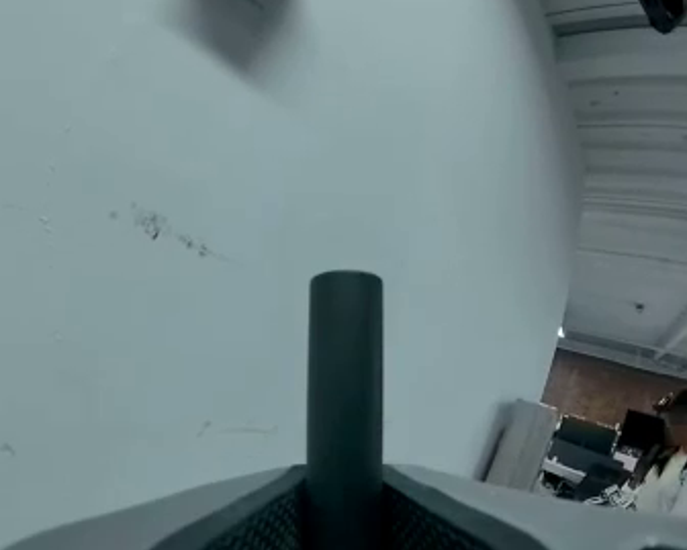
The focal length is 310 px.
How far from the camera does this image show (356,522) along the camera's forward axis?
84 mm

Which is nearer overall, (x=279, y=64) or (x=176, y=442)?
(x=176, y=442)

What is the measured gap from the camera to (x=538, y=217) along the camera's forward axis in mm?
936

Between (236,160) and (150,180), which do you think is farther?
(236,160)

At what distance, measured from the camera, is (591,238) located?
8.392ft

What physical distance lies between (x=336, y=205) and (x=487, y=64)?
55.8 cm

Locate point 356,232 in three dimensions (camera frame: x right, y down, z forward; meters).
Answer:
(0.015, -0.050, 0.358)

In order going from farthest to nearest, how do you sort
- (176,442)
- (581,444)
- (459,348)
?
(581,444) → (459,348) → (176,442)

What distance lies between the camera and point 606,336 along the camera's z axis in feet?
15.390

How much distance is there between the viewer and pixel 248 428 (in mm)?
275

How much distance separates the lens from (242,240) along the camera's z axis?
0.263 meters

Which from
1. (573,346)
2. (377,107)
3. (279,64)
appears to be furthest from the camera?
(573,346)

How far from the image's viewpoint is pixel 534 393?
133.5 centimetres

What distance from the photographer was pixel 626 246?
236.7cm

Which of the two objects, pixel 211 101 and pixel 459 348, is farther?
pixel 459 348

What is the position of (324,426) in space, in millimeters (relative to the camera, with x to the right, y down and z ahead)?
(-6, 50, 94)

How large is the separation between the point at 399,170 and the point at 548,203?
95.2cm

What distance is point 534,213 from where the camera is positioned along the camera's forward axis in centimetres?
89.1

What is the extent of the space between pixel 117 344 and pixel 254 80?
24.7 cm

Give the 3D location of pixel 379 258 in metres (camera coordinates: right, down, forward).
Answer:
(0.045, -0.021, 0.388)

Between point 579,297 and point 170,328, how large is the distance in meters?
5.051

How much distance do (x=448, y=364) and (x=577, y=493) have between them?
3.300 metres

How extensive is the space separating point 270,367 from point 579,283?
443.7 cm
